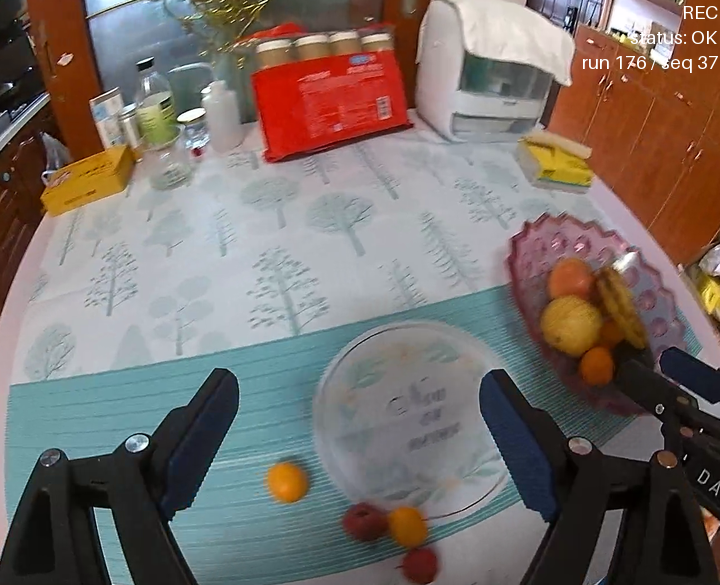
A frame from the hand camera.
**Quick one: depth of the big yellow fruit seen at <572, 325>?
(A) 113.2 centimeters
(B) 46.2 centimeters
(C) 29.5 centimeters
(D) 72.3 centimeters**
(C)

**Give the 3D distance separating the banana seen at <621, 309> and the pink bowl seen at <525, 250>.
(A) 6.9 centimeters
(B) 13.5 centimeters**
(B)

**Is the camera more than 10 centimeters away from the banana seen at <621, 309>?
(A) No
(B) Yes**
(B)

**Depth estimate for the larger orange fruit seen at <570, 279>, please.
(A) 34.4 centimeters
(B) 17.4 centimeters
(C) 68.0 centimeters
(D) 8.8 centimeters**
(A)

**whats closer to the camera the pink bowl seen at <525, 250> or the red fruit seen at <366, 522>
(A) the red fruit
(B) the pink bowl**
(A)

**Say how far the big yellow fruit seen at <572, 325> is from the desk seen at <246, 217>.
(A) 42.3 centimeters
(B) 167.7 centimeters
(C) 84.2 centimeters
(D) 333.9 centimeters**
(A)

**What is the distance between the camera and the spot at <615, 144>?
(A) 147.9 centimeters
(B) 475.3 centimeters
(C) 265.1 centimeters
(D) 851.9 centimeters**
(A)

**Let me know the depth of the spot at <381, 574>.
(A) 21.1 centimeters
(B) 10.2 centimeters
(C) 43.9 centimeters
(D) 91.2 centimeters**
(A)

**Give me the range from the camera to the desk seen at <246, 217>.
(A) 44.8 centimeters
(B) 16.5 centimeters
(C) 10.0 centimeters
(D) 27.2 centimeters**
(A)

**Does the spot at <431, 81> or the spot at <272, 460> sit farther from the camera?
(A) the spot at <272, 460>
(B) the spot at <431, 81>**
(B)

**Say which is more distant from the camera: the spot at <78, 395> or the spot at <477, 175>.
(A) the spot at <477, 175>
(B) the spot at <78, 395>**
(A)

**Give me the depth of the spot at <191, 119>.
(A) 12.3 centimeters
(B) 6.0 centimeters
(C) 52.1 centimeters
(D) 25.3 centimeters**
(C)

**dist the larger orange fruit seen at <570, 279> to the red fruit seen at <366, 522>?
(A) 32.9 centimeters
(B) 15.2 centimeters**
(A)

